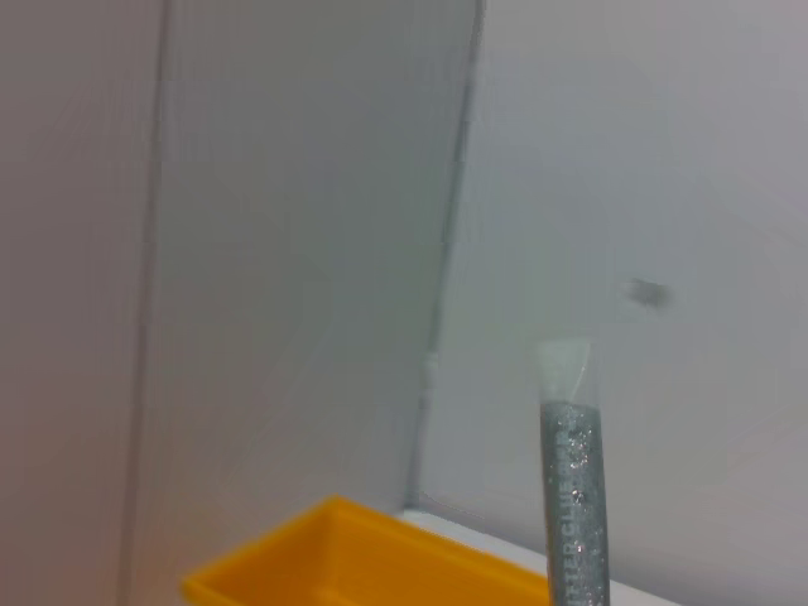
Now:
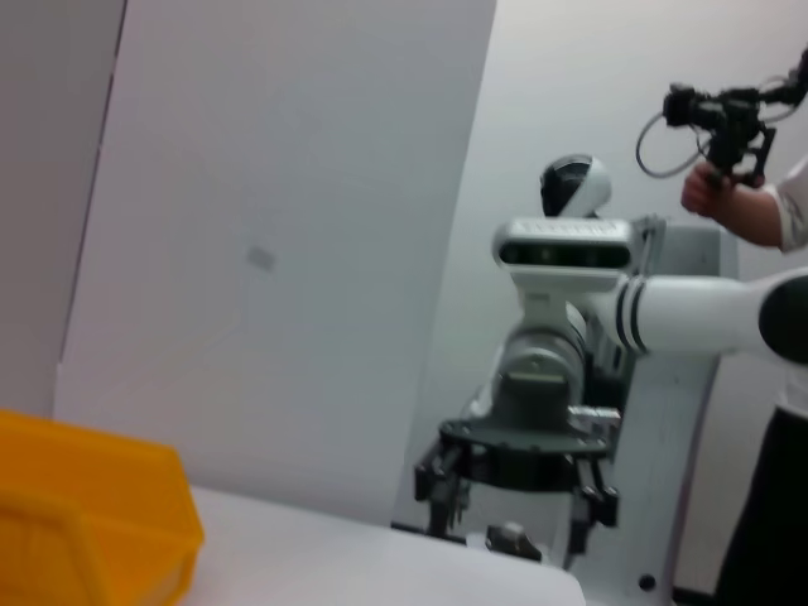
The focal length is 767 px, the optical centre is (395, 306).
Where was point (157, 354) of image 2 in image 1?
[518, 381]
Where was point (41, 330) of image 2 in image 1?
[400, 358]
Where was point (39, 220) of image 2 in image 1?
[400, 243]
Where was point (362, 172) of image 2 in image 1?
[786, 155]
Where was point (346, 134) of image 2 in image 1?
[763, 106]
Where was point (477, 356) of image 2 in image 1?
out of view
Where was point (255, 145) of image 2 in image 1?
[637, 131]
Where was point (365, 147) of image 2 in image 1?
[791, 121]
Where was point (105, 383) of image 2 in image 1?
[462, 410]
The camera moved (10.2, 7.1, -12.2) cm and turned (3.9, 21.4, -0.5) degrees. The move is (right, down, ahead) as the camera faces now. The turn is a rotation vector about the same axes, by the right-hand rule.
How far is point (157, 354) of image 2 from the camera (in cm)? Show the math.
In image 1: (518, 381)
Lens distortion: small
Corrected for the turn = (518, 381) rotated by (-3.9, -21.4, 0.5) degrees = (227, 436)
Shift in y = 436 - 354 = 82 px
Pixels from centre = 436 - 306 = 130 px
Depth = (focal length × move down - pixels from centre × move ahead) / shift = (767 × 7.1 - 130 × (-12.2)) / 82 = (5445.7 - (-1586)) / 82 = 7031.7 / 82 = 85.8 cm
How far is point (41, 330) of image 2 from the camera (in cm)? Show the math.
In image 1: (400, 358)
Lens distortion: small
Corrected for the turn = (400, 358) rotated by (-3.9, -21.4, 0.5) degrees = (98, 416)
Shift in y = 416 - 330 = 86 px
Pixels from centre = 416 - 306 = 110 px
Depth = (focal length × move down - pixels from centre × move ahead) / shift = (767 × 7.1 - 110 × (-12.2)) / 86 = (5445.7 - (-1342)) / 86 = 6787.7 / 86 = 78.9 cm
